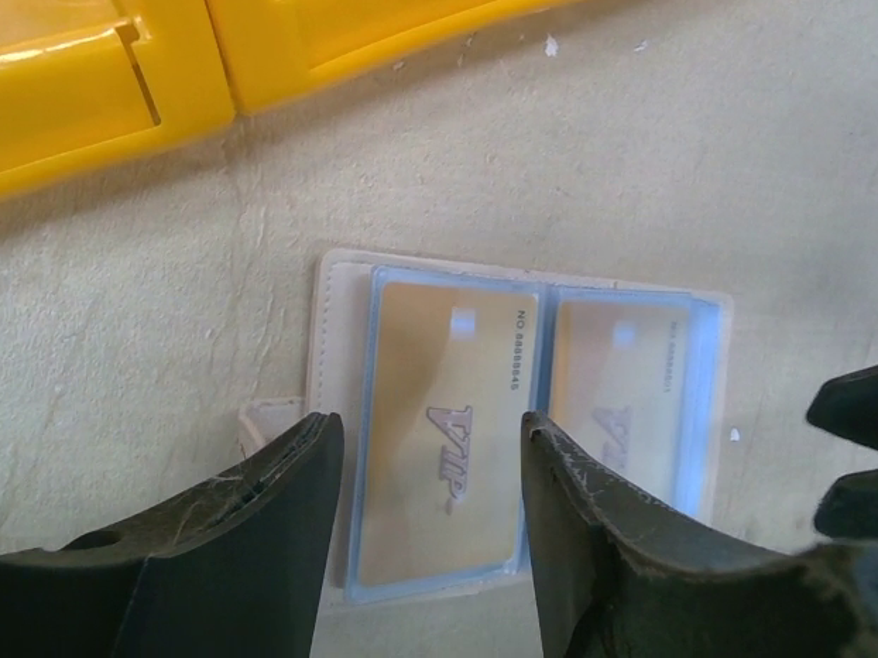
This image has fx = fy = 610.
Operator: Which way along the image's horizontal axis does the yellow plastic bin at x=34, y=79 need to go to meet the tan credit card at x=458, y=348? Reply with left or right.
Robot: right
Operator: To be at the yellow plastic bin at x=34, y=79, must the tan credit card go farther from the camera or closer to it?
Robot: closer
Operator: Against the yellow plastic bin at x=34, y=79, is the tan credit card down or up in the picture?
Robot: down
